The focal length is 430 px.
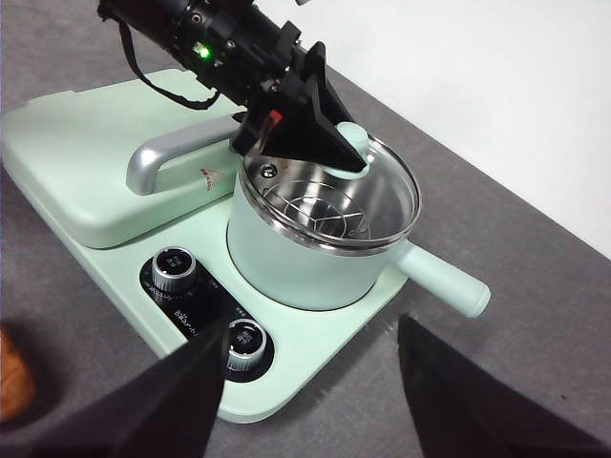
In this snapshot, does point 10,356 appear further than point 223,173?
No

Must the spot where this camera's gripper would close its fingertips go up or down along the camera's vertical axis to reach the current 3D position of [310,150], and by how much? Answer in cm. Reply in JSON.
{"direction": "up", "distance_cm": 8.8}

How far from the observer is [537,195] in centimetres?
66.8

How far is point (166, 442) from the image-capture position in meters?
0.082

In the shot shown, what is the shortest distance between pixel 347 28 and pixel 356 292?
562 mm

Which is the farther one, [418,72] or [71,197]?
[418,72]

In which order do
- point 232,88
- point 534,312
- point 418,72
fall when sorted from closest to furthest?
point 232,88 → point 534,312 → point 418,72

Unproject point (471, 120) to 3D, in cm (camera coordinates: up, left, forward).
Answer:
(17.0, -25.1, 68.8)

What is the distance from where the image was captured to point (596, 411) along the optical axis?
1.463ft

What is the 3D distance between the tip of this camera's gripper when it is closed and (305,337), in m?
0.236

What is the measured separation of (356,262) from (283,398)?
0.370 feet

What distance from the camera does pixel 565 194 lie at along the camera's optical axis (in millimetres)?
642

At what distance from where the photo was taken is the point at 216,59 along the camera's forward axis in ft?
0.919

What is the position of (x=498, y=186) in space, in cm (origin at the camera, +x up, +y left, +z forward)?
(6.5, -29.3, 68.3)

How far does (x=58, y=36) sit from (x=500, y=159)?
0.691 metres

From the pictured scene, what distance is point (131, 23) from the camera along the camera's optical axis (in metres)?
0.277

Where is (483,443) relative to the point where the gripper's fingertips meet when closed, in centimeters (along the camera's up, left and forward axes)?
(-0.7, -2.8, -5.0)

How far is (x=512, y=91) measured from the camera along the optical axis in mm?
633

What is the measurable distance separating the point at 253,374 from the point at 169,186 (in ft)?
0.568

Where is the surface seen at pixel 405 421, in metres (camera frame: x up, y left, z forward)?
(-0.173, -0.082, 0.385)

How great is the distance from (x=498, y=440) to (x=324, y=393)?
1.096 ft

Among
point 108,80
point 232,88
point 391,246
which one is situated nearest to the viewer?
point 232,88

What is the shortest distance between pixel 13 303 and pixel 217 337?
1.123 ft

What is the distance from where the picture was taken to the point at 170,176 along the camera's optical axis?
36.9cm

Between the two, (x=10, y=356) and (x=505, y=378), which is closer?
(x=10, y=356)

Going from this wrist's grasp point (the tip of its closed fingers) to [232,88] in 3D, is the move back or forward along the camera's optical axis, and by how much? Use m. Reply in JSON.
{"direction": "forward", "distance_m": 0.171}

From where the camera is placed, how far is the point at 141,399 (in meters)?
0.079
